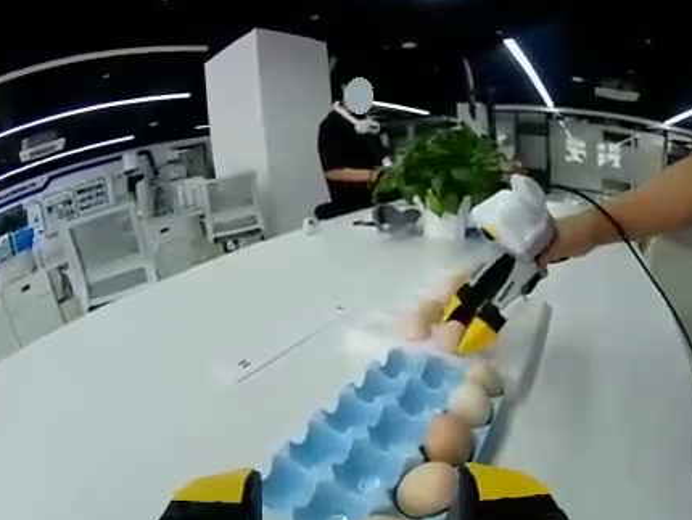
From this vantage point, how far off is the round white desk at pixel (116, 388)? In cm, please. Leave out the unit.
38.9
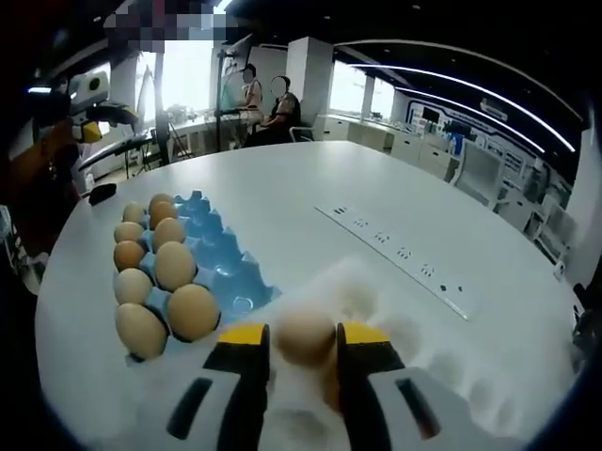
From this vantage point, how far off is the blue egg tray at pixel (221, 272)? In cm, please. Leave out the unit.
16.6
